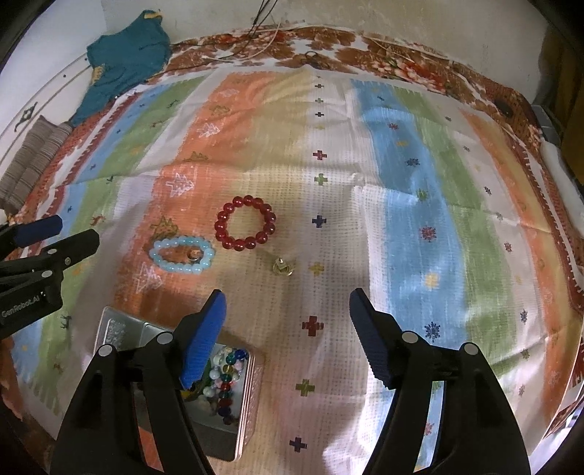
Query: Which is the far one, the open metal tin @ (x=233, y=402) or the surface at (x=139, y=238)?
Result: the surface at (x=139, y=238)
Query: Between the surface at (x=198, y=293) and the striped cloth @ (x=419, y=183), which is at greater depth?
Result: the striped cloth @ (x=419, y=183)
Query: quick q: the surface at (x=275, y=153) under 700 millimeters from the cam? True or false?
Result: true
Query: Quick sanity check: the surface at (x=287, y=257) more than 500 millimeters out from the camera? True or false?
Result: false
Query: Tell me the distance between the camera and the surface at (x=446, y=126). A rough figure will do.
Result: 372 millimeters
